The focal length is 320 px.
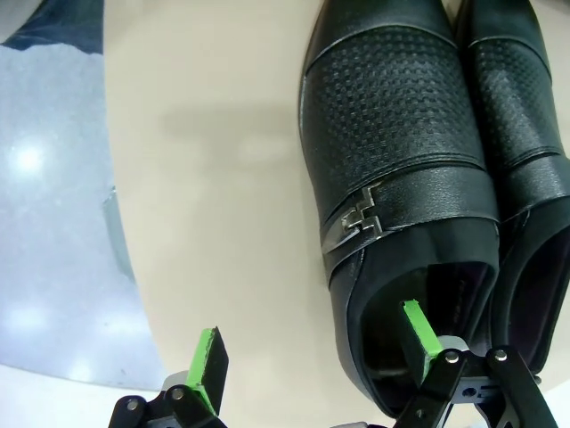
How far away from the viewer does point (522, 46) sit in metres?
0.137

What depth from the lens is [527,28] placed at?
0.451ft

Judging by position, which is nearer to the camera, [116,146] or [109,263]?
[116,146]

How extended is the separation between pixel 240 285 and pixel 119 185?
0.109 meters

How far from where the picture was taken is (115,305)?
1.277m

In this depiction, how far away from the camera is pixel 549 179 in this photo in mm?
118

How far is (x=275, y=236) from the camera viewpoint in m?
0.213

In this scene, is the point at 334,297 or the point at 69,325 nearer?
the point at 334,297

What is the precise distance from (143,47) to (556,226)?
0.824 ft

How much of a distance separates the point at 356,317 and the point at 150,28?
0.206m

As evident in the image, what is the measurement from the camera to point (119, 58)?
172 mm

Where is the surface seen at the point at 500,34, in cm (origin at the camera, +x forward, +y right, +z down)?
(13.8, 12.5, -10.9)

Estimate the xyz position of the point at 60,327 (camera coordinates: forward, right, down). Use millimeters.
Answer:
(1329, -1190, 564)

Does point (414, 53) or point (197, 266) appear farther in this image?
point (197, 266)

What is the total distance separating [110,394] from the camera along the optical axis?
1.484m

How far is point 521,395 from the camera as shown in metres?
0.067

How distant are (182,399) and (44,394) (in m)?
2.442

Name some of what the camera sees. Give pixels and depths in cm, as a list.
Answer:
- shoes (391,117): 13.2 cm
- floor (45,178): 107.8 cm
